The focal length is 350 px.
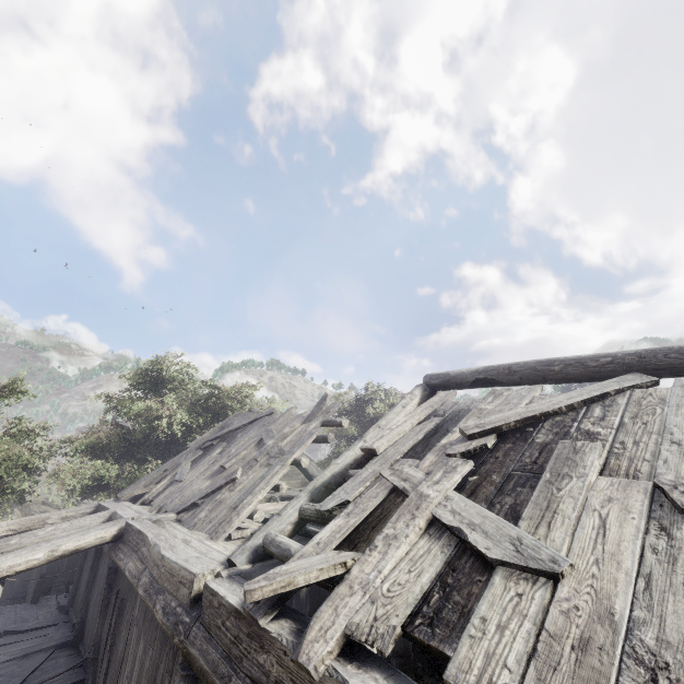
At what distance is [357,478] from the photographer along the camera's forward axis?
15.7ft

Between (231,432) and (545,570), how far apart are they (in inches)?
451

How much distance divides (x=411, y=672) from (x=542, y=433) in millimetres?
9035

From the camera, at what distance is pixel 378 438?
5.64m

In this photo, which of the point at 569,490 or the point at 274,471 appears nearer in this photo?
the point at 569,490

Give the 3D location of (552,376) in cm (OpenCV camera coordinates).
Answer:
(351, 60, 582)

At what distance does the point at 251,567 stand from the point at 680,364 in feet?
20.3

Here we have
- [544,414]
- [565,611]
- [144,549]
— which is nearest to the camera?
[565,611]

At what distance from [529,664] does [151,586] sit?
5692 millimetres

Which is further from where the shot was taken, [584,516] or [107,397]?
[107,397]

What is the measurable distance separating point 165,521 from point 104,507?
3.59 metres

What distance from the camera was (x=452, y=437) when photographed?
4.93 metres

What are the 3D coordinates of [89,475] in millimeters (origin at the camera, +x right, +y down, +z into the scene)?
(-10154, 5442, 14048)

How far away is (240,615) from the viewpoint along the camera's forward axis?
11.0ft

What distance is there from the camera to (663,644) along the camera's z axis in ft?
5.98

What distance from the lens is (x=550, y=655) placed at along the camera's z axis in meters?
1.96

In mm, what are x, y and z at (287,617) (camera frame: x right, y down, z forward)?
(-497, 2547, 3189)

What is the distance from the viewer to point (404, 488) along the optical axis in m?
4.03

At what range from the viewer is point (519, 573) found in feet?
8.13

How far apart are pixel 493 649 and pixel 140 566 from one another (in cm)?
646

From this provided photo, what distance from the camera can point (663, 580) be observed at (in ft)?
6.96

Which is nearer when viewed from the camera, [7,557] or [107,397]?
[7,557]

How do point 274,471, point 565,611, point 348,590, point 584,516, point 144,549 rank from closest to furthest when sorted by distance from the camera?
point 565,611, point 584,516, point 348,590, point 144,549, point 274,471
